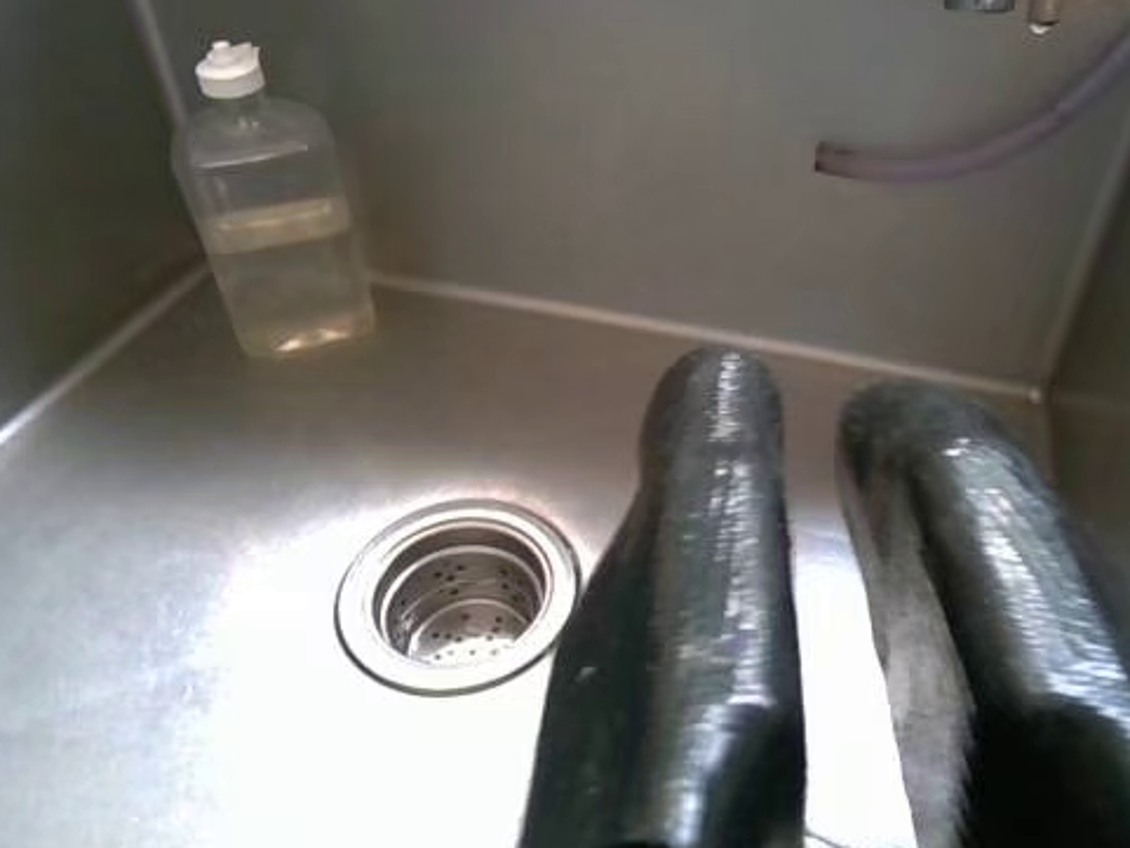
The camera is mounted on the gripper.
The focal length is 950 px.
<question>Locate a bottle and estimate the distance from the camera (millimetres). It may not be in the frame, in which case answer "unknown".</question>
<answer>(276, 193), 474 millimeters</answer>
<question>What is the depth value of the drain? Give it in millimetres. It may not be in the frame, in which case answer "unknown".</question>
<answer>432</answer>
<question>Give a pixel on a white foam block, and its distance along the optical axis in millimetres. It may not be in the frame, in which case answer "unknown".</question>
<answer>unknown</answer>
